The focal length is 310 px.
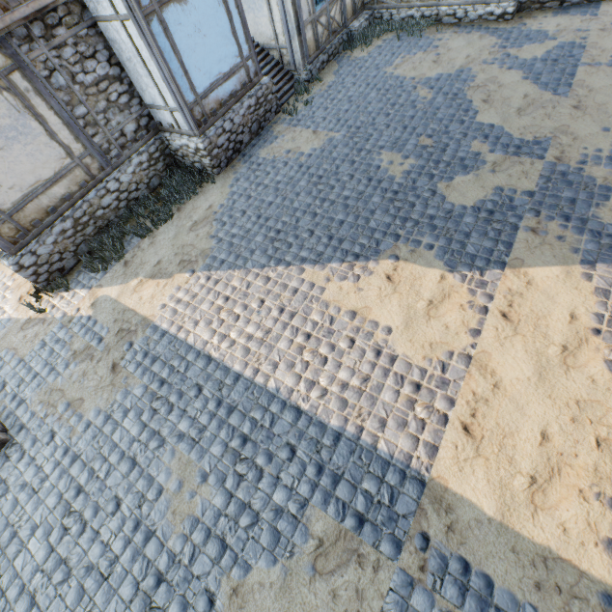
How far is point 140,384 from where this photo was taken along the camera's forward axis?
228 inches

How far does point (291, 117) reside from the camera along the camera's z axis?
9.71m

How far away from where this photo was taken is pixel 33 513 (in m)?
4.96

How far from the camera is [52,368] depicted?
641 cm

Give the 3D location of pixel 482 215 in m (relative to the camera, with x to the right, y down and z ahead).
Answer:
(3.55, -1.82, 6.22)

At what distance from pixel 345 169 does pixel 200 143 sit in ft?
12.7

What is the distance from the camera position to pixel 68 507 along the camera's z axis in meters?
4.89

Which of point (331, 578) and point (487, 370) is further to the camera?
point (487, 370)

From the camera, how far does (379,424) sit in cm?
460

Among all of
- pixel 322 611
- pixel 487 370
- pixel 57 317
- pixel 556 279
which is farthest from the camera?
pixel 57 317

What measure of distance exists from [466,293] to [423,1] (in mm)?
12011

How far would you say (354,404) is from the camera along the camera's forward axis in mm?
4815

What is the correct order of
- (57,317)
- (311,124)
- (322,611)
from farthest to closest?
(311,124) > (57,317) > (322,611)

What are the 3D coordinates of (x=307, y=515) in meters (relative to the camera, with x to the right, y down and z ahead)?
(0.02, 2.84, 4.19)

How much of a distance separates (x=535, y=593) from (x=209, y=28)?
1167 cm

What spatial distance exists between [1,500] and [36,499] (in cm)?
69

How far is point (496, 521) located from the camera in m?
3.77

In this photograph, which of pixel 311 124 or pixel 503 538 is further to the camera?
pixel 311 124

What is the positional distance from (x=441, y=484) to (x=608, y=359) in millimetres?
3034

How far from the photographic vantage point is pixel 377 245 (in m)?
6.36

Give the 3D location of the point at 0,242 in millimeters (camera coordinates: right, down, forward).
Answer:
(-6669, -1382, 6762)

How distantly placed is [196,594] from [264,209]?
23.4 ft

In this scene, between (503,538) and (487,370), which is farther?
(487,370)
